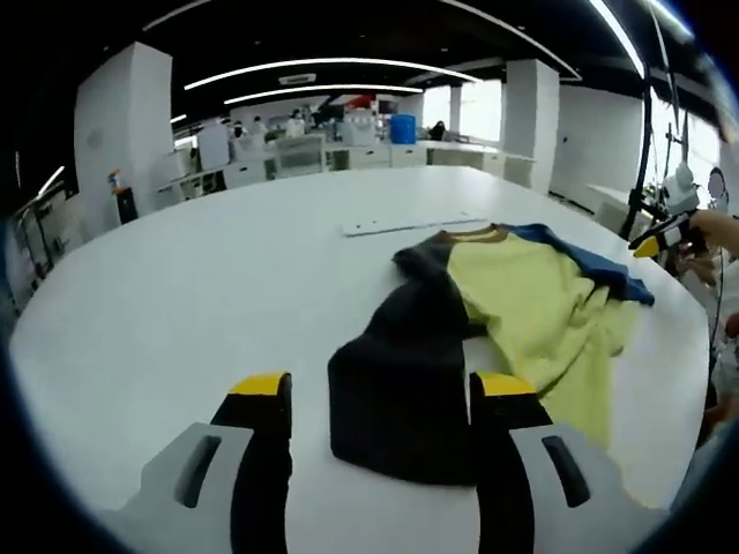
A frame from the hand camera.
Question: Where in the image do you see a white table, and how far from the camera (in cm)?
Answer: <208, 266>, 32.4 cm

Question: Work out how much farther the spot at pixel <368, 164> lies from the camera than the spot at pixel <405, 241> does. Measure in cm.
Answer: 181.1 cm.

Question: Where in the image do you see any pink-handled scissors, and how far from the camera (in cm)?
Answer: Not visible.

Question: For this image, determine the depth of the spot at pixel <256, 98>. Measure in cm.
Answer: 432.0 cm.

